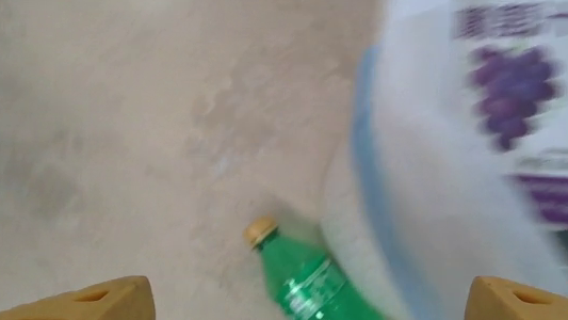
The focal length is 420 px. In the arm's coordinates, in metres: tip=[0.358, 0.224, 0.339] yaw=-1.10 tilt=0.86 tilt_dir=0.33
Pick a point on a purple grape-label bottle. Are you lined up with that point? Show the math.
Purple grape-label bottle: at (518, 73)
Where the gripper would land if lowered vertically: (256, 307)
Gap right in the picture ≈ 0.089 m
Gap up in the picture ≈ 0.087 m
Picture right, in the arm's axes = (cos(yaw), sin(yaw)) = (cos(-1.10), sin(-1.10)) = (0.454, -0.891)
Picture up, in the arm's axes = (-sin(yaw), cos(yaw)) = (0.891, 0.454)
Move = gap right × picture right + gap up × picture up = 0.089 × (0.454, -0.891) + 0.087 × (0.891, 0.454) = (0.118, -0.040) m
Target = tip + move = (0.358, 0.224) + (0.118, -0.040) = (0.476, 0.184) m
Length of the move = √(0.118² + (-0.040)²) = 0.125 m
Lined up (within 0.02 m)? 0.125 ≥ 0.02, so no
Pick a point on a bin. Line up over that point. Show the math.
Bin: at (427, 169)
Where the gripper would land if lowered vertically: (256, 307)
Gap right in the picture ≈ 0.040 m
Gap up in the picture ≈ 0.038 m
Picture right, in the arm's axes = (cos(yaw), sin(yaw)) = (cos(-1.10), sin(-1.10)) = (0.454, -0.891)
Picture up, in the arm's axes = (-sin(yaw), cos(yaw)) = (0.891, 0.454)
Move = gap right × picture right + gap up × picture up = 0.040 × (0.454, -0.891) + 0.038 × (0.891, 0.454) = (0.052, -0.018) m
Target = tip + move = (0.358, 0.224) + (0.052, -0.018) = (0.410, 0.206) m
Length of the move = √(0.052² + (-0.018)²) = 0.055 m
Lined up before the move (within 0.02 m)? 0.055 ≥ 0.02, so no
